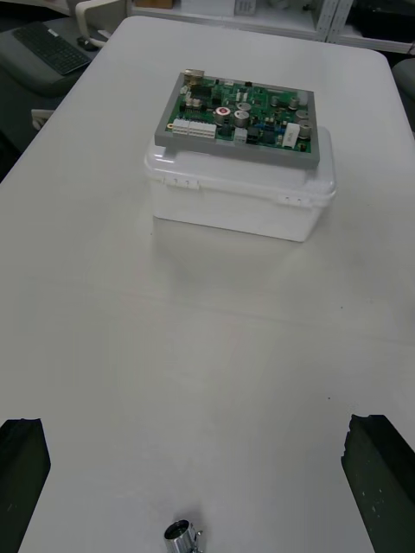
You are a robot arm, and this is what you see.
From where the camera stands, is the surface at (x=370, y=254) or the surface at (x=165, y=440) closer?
surface at (x=165, y=440)
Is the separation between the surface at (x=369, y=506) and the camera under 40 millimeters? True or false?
False
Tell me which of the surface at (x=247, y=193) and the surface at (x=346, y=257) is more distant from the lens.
surface at (x=346, y=257)
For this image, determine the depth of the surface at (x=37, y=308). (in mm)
427
